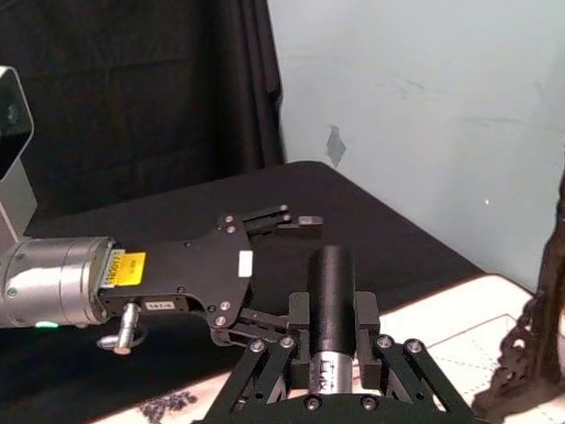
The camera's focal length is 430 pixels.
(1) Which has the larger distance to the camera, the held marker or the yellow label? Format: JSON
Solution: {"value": "yellow label"}
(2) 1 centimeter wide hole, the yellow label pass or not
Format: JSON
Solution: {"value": false}
